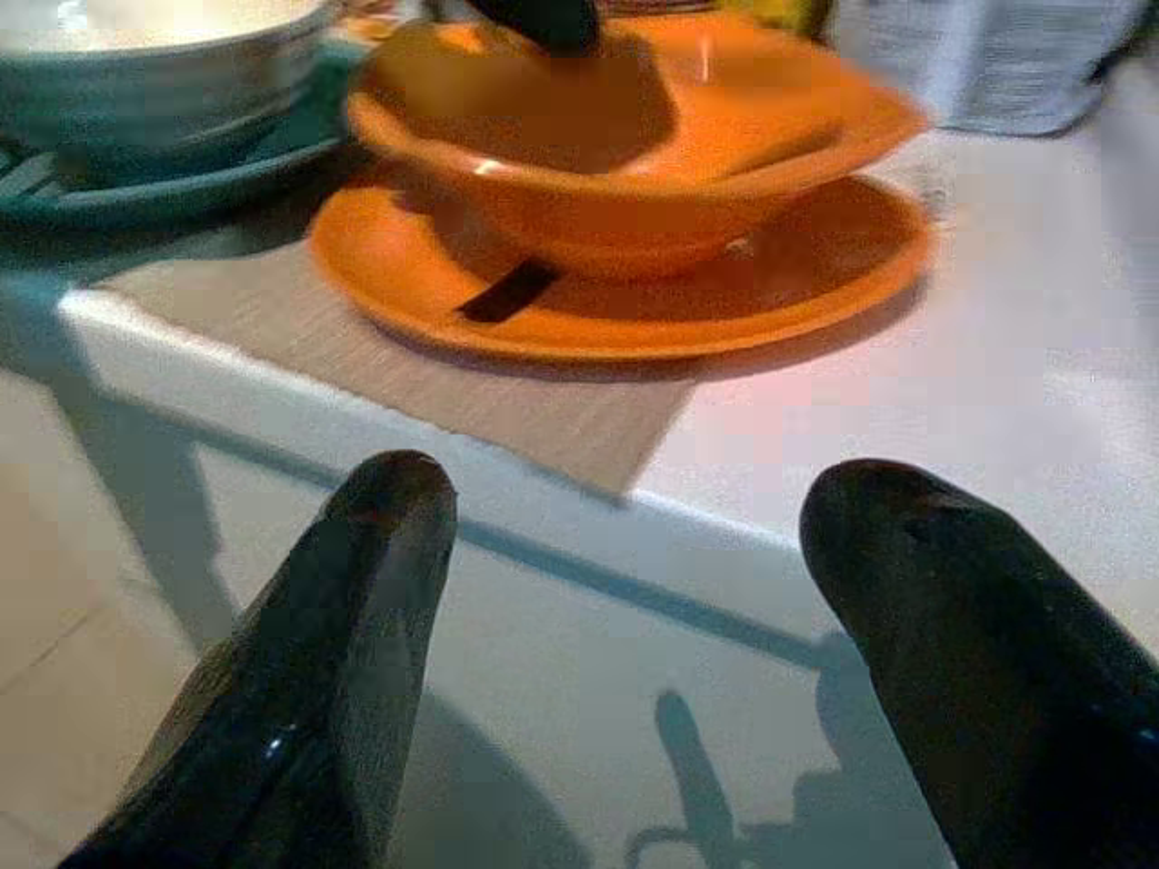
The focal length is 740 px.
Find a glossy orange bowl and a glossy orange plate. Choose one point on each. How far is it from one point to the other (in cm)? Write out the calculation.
Glossy orange bowl: at (625, 162), depth ≈ 31.1 cm
Glossy orange plate: at (395, 243), depth ≈ 27.1 cm
Offset in the image plane ≈ 9.8 cm
Depth offset = 31.1 - 27.1 = 4.0 cm
Straight-line distance = sqrt(offset in the image plane^2 + depth offset^2) = sqrt(9.8^2 + 4.0^2) = 10.6 cm
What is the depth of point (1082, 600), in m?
0.07
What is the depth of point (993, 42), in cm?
36.5
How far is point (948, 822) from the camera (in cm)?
7.4
